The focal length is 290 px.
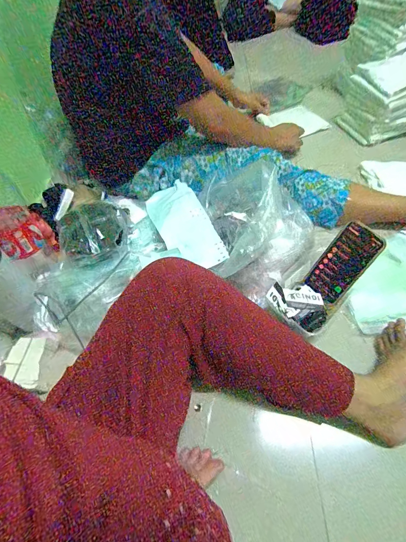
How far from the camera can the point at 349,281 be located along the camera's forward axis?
538 mm

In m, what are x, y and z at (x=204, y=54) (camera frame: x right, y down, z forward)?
(0.006, -0.627, 0.827)

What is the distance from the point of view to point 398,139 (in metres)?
0.825

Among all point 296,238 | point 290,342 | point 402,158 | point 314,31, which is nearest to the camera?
point 290,342

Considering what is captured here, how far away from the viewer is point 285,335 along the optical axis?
47.1 centimetres

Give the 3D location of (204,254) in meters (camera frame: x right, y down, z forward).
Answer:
(0.004, -0.032, 0.560)

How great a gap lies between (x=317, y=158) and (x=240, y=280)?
524 millimetres

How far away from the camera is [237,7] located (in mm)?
1330

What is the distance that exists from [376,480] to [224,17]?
5.897 ft

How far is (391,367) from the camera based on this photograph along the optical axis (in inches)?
17.77

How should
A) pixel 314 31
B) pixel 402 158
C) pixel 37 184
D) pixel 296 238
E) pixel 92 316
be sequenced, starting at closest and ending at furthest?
pixel 92 316
pixel 296 238
pixel 37 184
pixel 402 158
pixel 314 31

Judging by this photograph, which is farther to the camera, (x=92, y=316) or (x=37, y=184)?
(x=37, y=184)

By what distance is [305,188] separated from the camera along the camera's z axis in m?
0.663

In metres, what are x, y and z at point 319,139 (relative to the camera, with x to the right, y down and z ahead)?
(0.360, -0.404, 0.871)

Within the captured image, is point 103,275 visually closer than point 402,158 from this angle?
Yes

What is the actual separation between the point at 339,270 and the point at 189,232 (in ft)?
0.971

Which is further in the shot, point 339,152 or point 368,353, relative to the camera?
point 339,152

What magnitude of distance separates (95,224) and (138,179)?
22.7cm

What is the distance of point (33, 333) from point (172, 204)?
0.356 meters

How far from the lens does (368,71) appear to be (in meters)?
0.743

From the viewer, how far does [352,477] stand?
0.491 m

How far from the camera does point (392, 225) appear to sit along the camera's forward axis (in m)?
0.652

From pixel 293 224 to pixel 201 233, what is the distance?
19.5 centimetres
